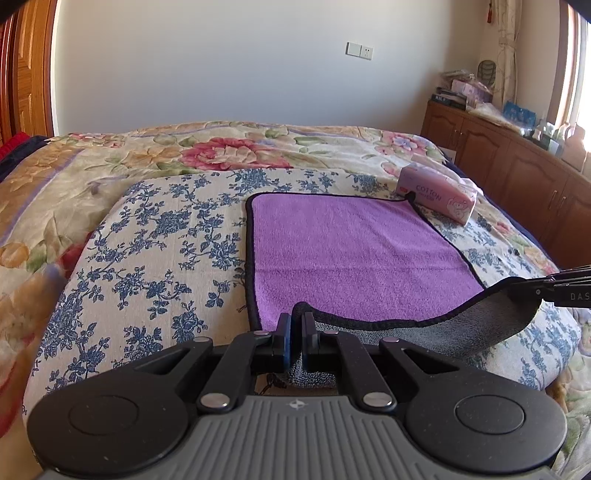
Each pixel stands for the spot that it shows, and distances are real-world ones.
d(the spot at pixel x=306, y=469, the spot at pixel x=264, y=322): 0.184 m
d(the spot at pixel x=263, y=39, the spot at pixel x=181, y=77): 0.514 m
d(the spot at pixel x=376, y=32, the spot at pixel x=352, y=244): 1.692 m
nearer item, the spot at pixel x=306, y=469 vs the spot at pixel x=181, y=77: The spot at pixel x=306, y=469
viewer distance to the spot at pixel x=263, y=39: 1.188 m
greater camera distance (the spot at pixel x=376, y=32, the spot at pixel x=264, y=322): The spot at pixel x=376, y=32
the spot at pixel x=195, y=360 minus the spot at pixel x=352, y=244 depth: -0.256 m
